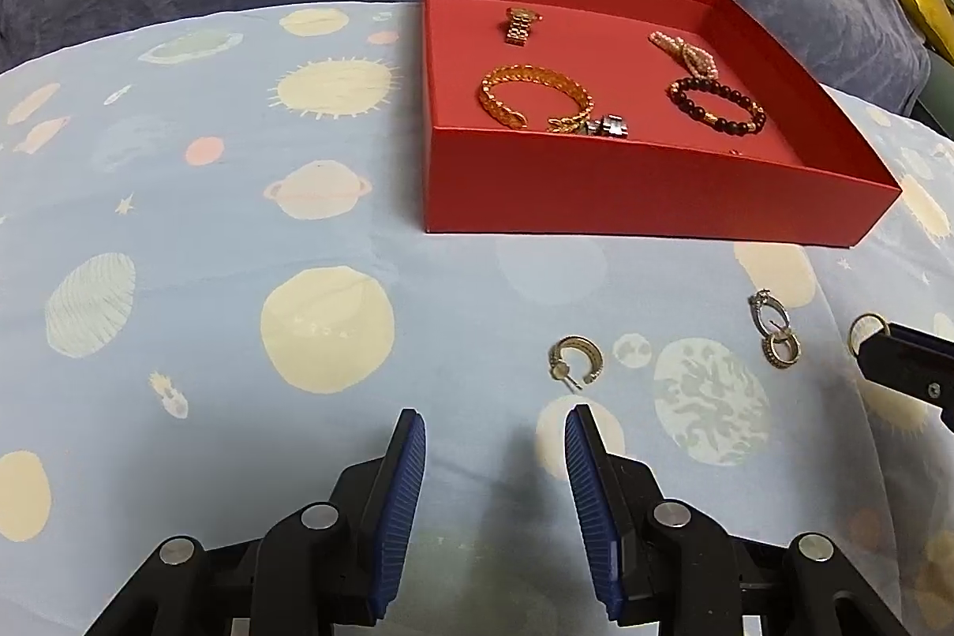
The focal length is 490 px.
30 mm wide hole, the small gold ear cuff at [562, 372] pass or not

yes

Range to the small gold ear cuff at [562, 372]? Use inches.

6 in

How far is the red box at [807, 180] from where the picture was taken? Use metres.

0.18 m

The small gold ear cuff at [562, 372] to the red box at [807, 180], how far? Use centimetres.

14 cm

